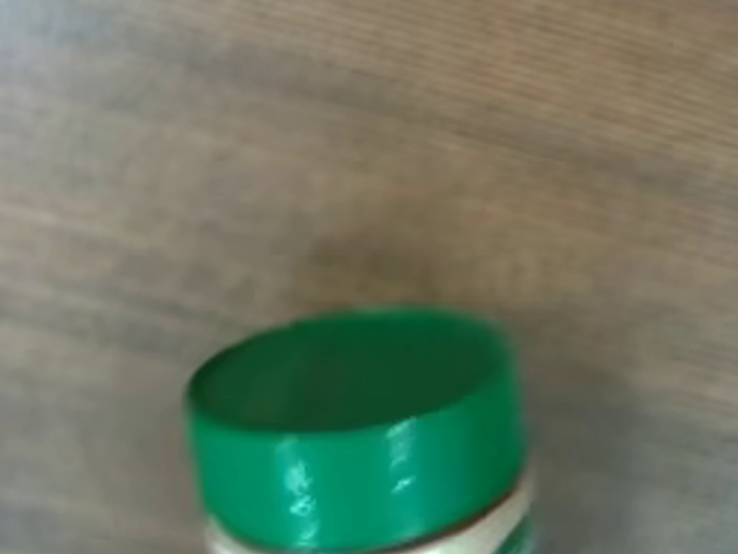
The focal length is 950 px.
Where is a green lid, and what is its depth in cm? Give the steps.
Position in the image: (300, 490)
Edges: (193, 458), (516, 405)
Apparent span = sqrt((516 - 193)^2 + (458 - 405)^2) = 327 px
Physical span ≈ 6.1 cm
Depth = focal length * physical span / apparent span = 950 * 6.1 / 327 = 17.7 cm
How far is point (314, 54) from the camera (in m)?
0.202
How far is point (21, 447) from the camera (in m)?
0.234
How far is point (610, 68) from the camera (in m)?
0.203
